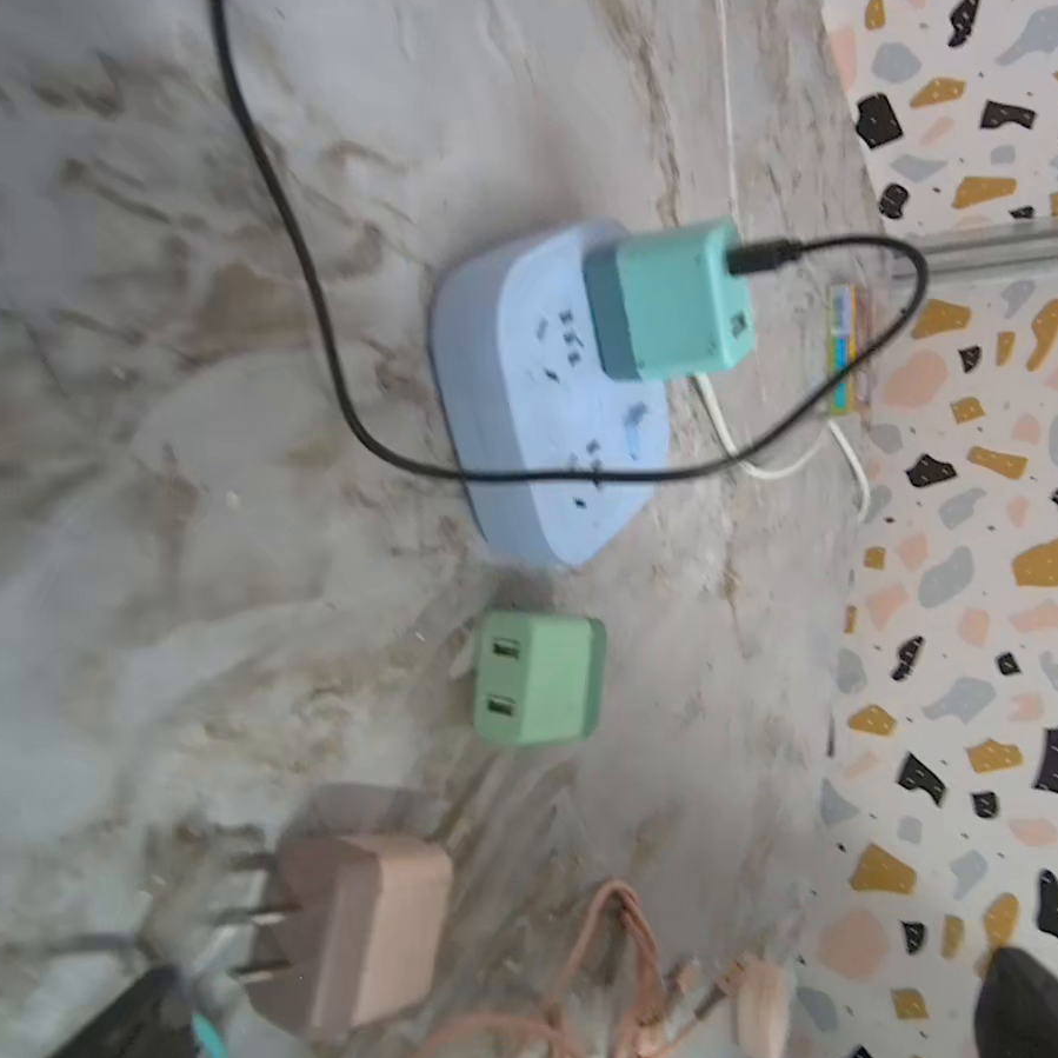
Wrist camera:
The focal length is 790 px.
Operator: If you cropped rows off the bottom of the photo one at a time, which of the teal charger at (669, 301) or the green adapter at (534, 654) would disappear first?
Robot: the green adapter
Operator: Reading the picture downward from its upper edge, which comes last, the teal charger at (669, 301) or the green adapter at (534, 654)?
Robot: the green adapter
